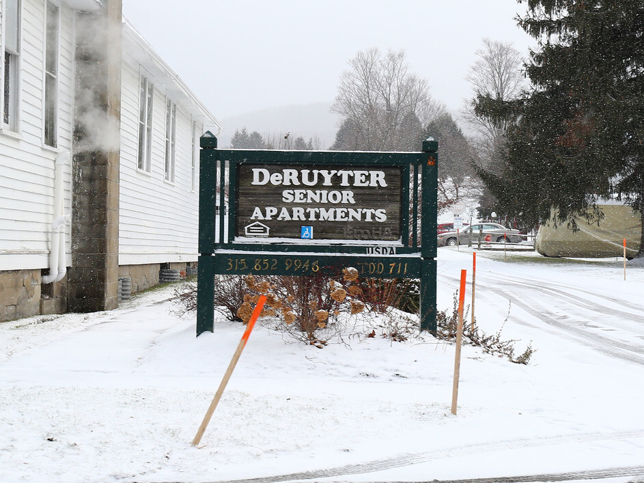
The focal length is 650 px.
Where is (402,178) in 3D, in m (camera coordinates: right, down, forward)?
(0.92, -0.72, 7.46)

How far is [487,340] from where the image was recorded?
753 centimetres

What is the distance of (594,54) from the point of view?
24495mm

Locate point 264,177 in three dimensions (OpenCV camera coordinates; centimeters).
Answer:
(-65, -73, 745)

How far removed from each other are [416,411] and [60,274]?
7.42 m

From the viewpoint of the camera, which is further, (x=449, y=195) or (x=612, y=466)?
(x=449, y=195)

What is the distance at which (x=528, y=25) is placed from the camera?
26768 millimetres

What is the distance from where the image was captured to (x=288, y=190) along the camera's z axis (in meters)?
7.43

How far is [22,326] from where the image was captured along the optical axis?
8973 mm

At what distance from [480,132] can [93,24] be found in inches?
2551

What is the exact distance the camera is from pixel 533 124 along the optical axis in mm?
26738

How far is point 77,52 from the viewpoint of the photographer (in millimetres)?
11362

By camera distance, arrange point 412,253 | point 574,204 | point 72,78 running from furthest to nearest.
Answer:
point 574,204 → point 72,78 → point 412,253

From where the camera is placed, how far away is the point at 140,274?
1541 cm

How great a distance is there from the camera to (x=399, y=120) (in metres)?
58.5

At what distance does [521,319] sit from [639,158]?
16.6 metres

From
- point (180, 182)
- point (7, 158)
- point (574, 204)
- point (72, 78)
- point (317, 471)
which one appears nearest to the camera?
point (317, 471)

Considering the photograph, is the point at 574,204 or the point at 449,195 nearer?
the point at 574,204

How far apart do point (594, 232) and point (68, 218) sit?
24.9 metres

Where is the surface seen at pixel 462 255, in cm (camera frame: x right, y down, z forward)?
(686, 67, 3194)

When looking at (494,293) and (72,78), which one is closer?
(72,78)

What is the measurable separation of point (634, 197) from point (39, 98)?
2568 cm

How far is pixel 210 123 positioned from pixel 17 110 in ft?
42.3
